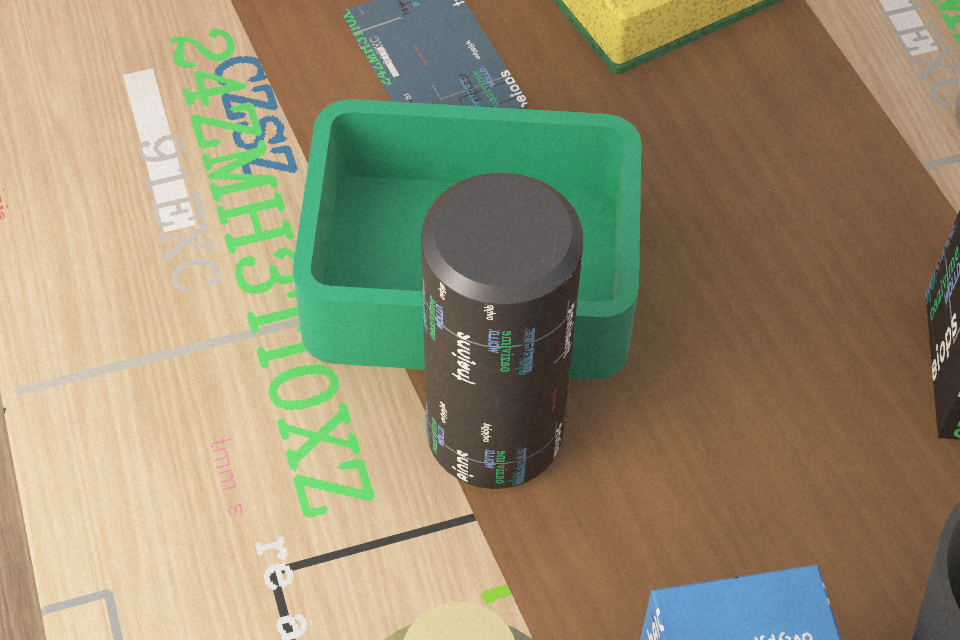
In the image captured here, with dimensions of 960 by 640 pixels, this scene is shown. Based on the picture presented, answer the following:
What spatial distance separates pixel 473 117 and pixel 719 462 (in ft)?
0.557

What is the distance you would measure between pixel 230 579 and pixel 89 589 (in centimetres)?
5.1

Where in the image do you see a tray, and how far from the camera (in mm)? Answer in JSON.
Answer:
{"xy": [391, 197], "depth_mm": 737}

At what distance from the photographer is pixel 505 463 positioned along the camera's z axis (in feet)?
2.114

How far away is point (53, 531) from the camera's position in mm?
654

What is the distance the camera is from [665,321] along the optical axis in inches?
27.89

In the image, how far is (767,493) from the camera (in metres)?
0.666

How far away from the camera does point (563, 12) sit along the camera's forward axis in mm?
798

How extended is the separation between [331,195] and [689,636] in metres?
0.261

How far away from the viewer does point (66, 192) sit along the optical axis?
741 millimetres

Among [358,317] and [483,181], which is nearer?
[483,181]

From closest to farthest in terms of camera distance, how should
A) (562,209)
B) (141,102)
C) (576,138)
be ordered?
(562,209) < (576,138) < (141,102)

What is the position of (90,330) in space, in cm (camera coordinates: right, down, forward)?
(-15.7, 0.4, 70.3)

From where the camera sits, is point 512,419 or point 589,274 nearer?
point 512,419

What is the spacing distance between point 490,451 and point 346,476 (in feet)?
0.211

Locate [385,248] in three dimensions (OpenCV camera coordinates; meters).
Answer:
(-0.039, -0.030, 0.723)

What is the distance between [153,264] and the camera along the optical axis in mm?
721

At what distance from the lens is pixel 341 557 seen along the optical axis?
65.0 cm
